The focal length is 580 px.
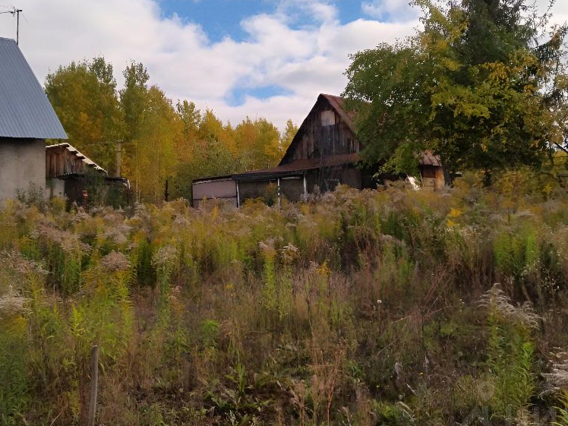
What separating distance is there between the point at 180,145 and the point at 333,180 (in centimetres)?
2472

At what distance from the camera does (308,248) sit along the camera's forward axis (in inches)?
322

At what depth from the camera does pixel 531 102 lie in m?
17.4

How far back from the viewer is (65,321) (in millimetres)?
4301

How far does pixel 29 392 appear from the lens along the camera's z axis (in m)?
3.87

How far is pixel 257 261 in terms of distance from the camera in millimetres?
8024

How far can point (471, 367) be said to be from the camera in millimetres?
4344

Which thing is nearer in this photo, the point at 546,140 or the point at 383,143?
the point at 546,140

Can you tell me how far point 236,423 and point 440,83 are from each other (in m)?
21.1

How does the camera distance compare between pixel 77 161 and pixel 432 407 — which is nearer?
pixel 432 407

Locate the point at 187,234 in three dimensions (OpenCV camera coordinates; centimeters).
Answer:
(-133, 29, 798)

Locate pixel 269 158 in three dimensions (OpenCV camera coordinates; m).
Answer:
(-1.42, -5.20, 54.49)

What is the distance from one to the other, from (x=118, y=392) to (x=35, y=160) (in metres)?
20.4

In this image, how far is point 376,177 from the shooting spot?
27.9 meters

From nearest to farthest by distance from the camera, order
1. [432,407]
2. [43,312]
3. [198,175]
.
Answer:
[432,407] → [43,312] → [198,175]

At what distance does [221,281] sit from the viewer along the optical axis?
22.9 ft

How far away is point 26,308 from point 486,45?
74.6 ft

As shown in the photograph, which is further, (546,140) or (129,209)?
(546,140)

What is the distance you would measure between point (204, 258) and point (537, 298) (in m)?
4.15

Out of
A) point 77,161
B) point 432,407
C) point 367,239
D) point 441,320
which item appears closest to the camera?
point 432,407

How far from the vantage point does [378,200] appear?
32.1 ft

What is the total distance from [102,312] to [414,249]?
4.12m

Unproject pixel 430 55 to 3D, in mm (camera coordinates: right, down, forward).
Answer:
(5941, -6406, 23276)
